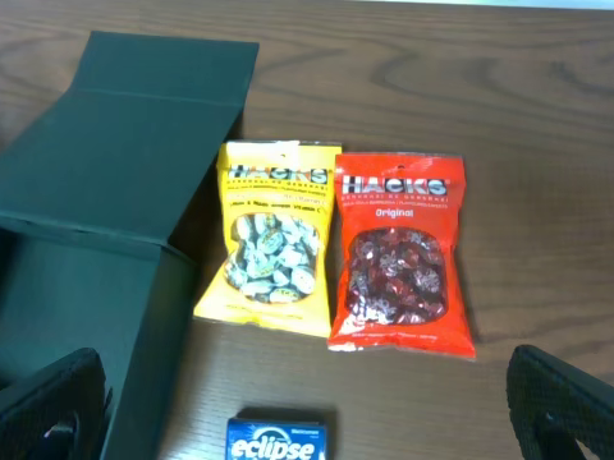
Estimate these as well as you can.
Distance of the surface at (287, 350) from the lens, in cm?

35.1 cm.

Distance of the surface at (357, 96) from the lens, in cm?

40.9 cm.

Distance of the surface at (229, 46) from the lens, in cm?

44.0 cm.

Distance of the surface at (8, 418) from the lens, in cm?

6.8 cm.

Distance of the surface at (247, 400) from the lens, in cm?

34.3 cm.

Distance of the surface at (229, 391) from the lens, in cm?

34.7 cm.

